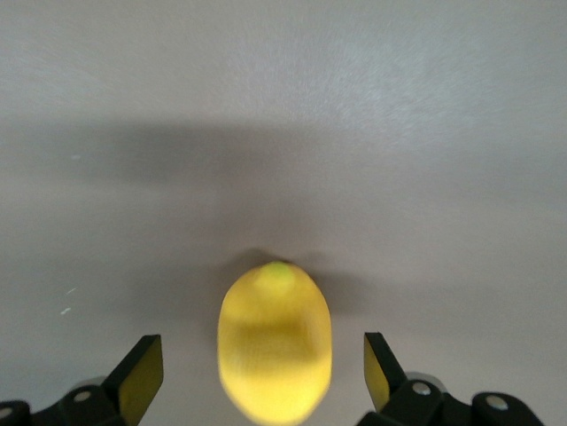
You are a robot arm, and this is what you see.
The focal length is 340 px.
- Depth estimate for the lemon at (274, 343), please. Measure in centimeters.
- 16.3 cm.
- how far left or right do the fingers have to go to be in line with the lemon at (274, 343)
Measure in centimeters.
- Right by 0.5 cm.
